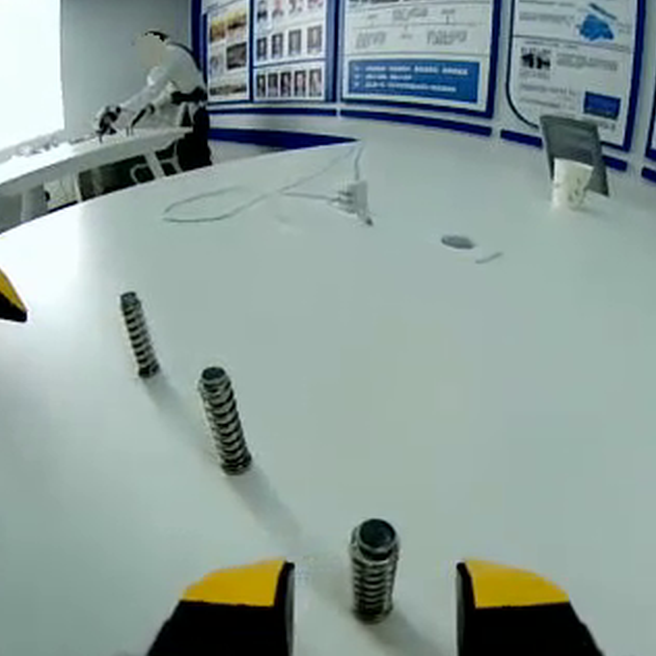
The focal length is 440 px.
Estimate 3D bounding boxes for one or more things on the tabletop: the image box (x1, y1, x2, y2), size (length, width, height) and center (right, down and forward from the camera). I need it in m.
- metal spring: [349, 519, 399, 623], [0.014, 0.010, 0.059], [0.013, 0.085, 0.128] m
- metal spring: [199, 367, 253, 475], [0.014, 0.007, 0.057], [-0.048, 0.046, 0.196] m

